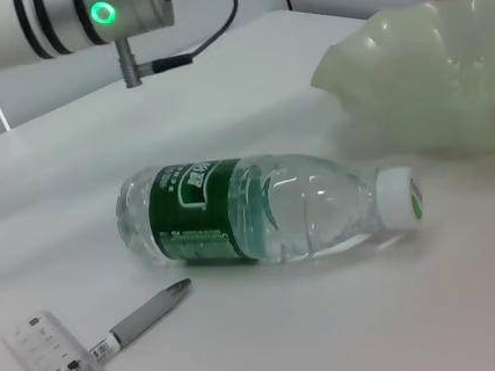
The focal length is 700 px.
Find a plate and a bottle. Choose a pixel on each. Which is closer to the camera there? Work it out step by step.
Plate: at (444, 92), depth ≈ 53.1 cm
Bottle: at (264, 210), depth ≈ 38.4 cm
Compare the depths: 38.4 < 53.1
Answer: bottle
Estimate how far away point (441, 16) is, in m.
0.561
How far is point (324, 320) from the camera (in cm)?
35.0
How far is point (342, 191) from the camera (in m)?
0.375
